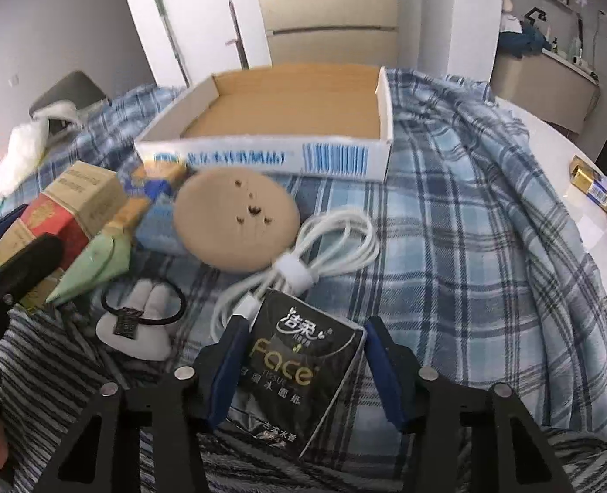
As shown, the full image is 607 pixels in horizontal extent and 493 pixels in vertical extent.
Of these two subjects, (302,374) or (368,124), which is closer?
(302,374)

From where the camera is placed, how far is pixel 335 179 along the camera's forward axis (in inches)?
8.28

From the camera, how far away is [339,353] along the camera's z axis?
100 mm

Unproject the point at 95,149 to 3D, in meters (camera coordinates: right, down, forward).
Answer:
(-0.304, -0.145, 0.285)

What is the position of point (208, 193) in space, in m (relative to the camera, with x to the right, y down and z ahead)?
(-0.061, -0.034, 0.162)

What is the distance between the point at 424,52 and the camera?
3.571ft

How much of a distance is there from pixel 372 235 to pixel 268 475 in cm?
15.3

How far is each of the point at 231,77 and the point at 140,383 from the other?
374mm

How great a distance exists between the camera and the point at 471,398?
0.061 meters

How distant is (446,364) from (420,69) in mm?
1674

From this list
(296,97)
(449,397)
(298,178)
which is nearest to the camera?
(449,397)

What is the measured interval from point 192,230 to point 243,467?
0.132m

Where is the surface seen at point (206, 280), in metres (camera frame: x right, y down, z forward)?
(-0.065, 0.022, 0.169)

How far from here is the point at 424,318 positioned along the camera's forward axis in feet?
0.452

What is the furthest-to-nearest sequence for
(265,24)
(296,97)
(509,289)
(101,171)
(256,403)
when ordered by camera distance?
(265,24) > (296,97) > (509,289) > (101,171) > (256,403)

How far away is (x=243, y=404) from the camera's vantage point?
0.094 meters

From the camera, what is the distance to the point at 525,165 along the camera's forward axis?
15.6 centimetres

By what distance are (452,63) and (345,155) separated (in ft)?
3.918

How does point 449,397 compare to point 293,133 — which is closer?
point 449,397

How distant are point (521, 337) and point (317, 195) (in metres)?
0.178

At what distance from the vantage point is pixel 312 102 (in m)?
0.296

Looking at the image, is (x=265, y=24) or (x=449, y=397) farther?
(x=265, y=24)

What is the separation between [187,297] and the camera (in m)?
0.163
